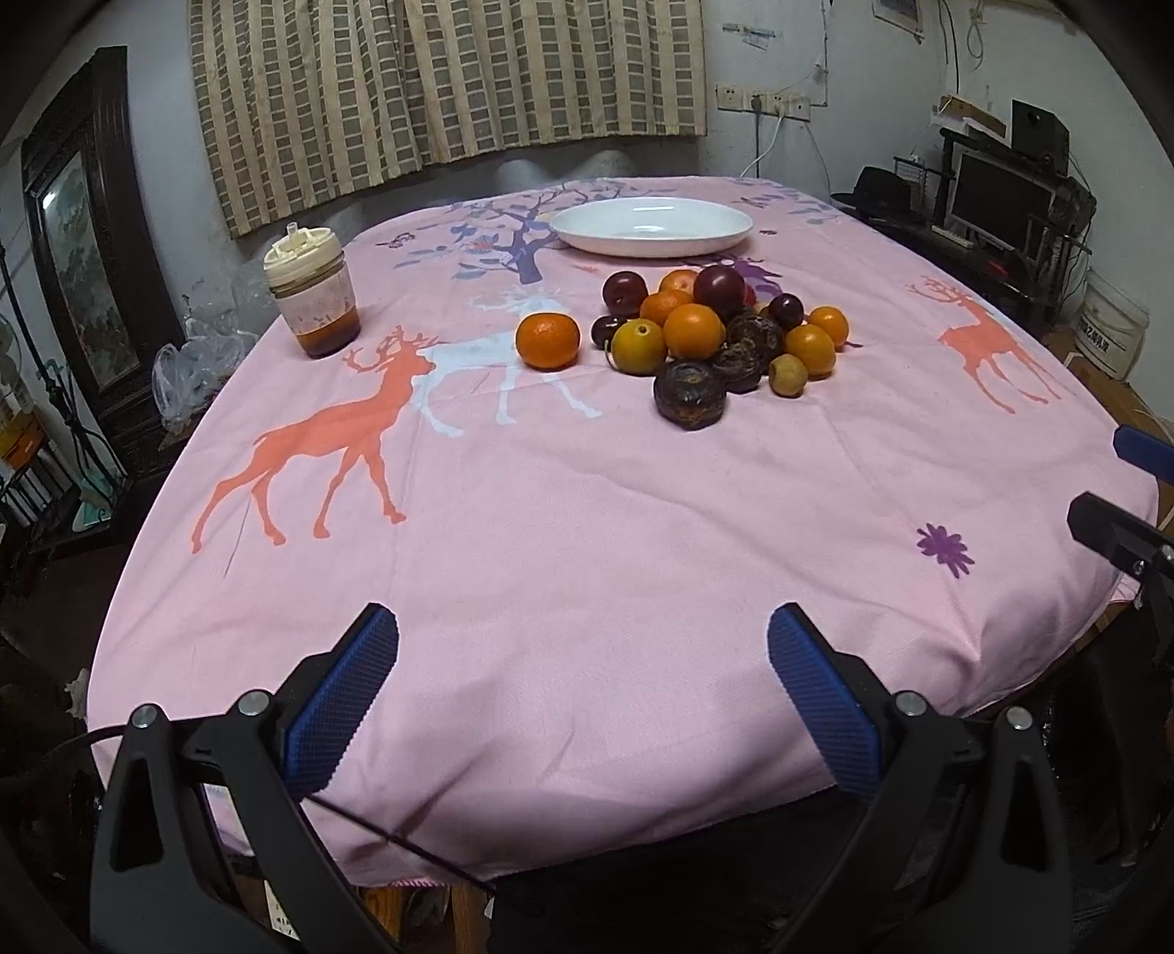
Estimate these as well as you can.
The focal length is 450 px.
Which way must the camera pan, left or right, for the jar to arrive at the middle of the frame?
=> left
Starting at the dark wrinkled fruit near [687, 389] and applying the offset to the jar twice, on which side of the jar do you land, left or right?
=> left
